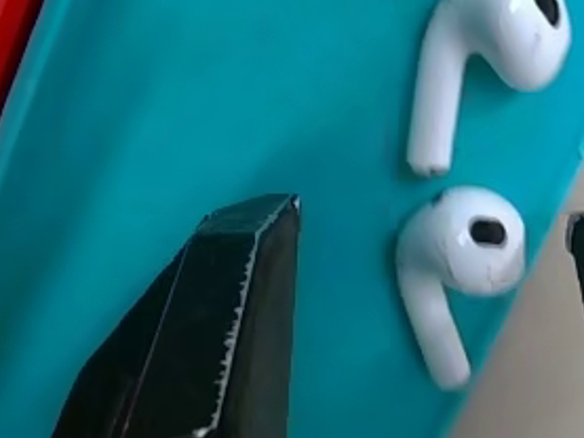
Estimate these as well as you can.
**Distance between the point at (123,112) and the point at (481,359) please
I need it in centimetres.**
6.2 centimetres.

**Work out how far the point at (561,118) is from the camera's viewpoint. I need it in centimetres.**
11.6 centimetres.

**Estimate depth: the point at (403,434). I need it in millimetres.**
124 millimetres.

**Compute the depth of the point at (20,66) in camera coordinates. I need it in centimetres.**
8.5 centimetres.

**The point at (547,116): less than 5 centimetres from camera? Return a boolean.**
False

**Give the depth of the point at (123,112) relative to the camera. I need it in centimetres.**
10.5 centimetres.

